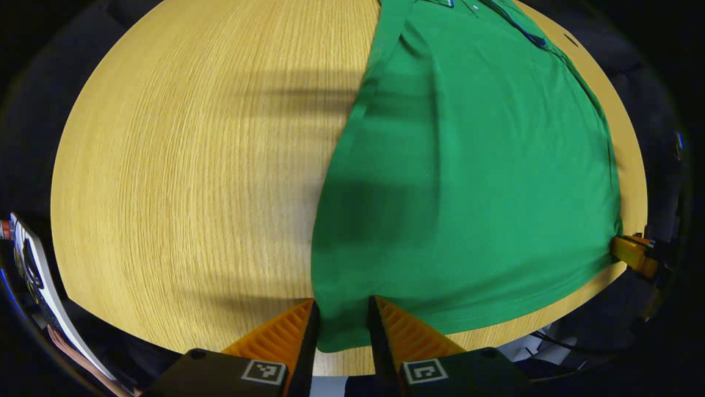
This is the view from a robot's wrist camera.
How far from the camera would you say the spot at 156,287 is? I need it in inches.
5.5
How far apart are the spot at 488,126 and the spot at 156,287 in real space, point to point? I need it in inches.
12.9
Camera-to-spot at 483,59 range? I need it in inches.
6.7
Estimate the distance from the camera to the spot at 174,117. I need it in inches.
5.9
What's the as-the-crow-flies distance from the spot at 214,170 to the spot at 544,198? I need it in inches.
10.9
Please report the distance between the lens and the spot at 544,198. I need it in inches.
6.4
